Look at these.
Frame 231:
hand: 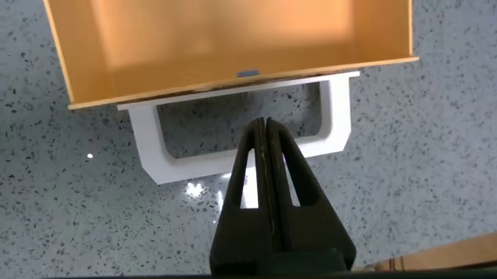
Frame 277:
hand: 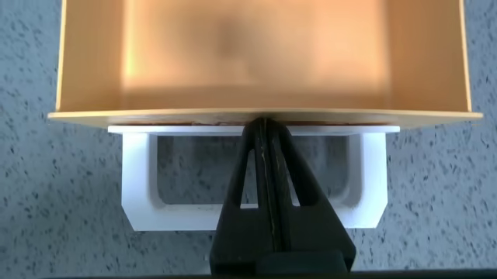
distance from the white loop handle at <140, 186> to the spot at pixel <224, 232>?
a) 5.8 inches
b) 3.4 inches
b
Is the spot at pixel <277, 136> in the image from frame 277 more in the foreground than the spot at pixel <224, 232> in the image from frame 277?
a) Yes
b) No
b
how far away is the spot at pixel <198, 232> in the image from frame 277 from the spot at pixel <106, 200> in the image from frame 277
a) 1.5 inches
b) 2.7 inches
b
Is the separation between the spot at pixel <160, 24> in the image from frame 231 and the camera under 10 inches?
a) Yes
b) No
a
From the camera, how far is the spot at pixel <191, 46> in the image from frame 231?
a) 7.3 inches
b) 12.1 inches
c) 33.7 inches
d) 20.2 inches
a
